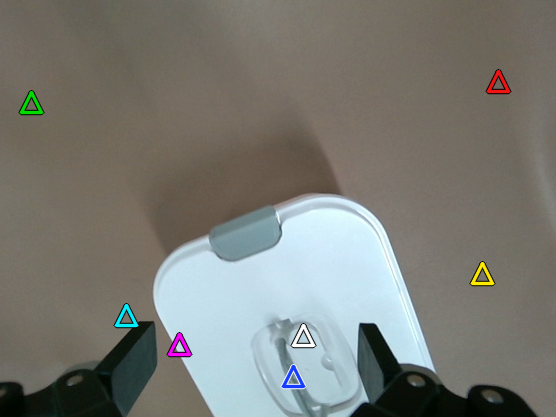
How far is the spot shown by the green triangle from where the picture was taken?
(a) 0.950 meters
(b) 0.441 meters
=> b
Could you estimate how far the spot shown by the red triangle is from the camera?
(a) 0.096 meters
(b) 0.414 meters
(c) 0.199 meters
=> b
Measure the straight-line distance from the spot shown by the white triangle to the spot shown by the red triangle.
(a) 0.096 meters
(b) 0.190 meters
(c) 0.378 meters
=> c
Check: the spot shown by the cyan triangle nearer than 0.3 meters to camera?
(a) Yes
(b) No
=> b
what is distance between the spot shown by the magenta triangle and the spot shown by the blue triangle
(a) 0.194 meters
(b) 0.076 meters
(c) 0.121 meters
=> c
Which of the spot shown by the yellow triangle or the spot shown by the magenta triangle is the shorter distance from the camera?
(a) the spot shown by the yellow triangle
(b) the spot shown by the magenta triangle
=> b
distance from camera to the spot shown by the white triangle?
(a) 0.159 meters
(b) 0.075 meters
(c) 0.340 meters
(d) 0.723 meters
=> c
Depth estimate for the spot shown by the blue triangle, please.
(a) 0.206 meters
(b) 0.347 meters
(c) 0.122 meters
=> b
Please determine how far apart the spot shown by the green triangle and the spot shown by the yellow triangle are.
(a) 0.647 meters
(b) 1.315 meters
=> a
